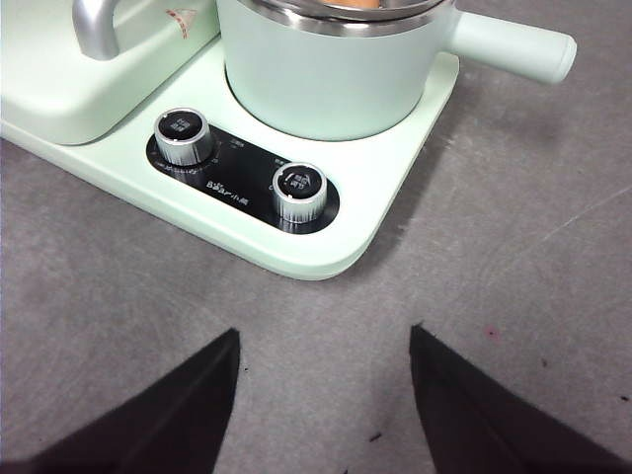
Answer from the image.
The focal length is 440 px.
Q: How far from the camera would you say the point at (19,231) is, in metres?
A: Around 0.318 metres
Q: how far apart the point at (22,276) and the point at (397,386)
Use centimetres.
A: Around 25.9 centimetres
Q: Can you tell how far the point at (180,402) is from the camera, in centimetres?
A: Around 8.3 centimetres
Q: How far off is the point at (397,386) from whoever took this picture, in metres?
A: Around 0.281 metres
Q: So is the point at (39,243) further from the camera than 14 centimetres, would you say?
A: Yes
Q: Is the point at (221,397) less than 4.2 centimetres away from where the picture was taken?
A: No
